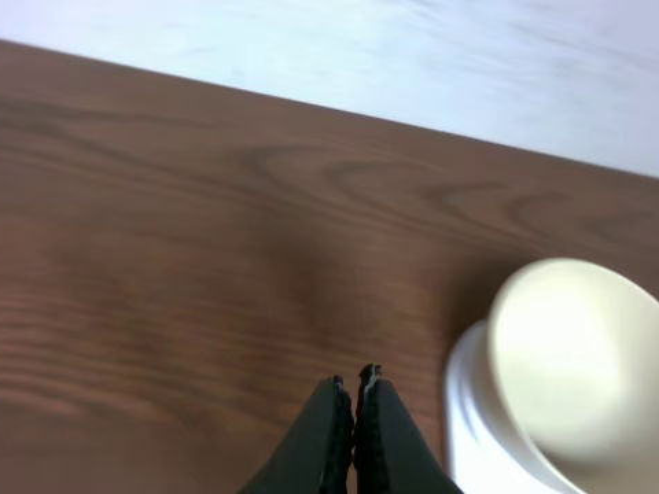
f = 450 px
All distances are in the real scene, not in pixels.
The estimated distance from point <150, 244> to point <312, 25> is 25.3 cm.
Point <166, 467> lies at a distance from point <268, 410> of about 7.4 cm.
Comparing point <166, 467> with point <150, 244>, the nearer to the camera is point <166, 467>.
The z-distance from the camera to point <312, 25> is 42.8 cm.
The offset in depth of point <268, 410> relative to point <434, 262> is -9.5 cm.
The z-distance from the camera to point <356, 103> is 49.9 cm.
